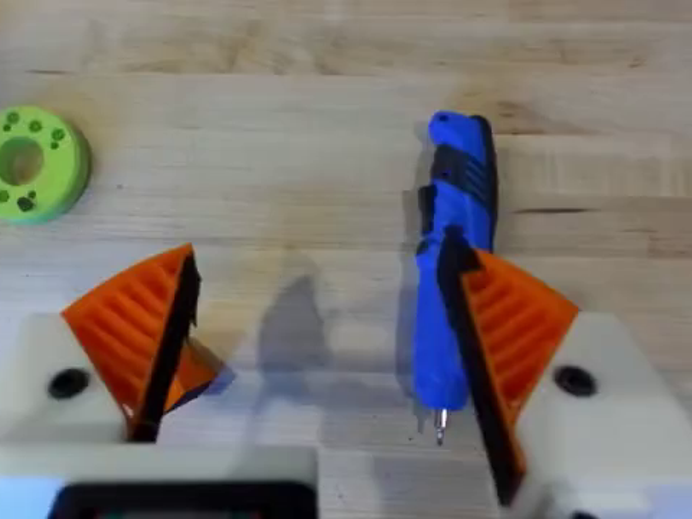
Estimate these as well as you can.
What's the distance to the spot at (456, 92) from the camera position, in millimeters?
430
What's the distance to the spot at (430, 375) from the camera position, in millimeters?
353
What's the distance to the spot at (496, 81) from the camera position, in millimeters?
433
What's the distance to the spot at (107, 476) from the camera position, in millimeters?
108
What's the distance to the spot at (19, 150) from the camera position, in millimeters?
390
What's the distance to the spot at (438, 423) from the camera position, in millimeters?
379
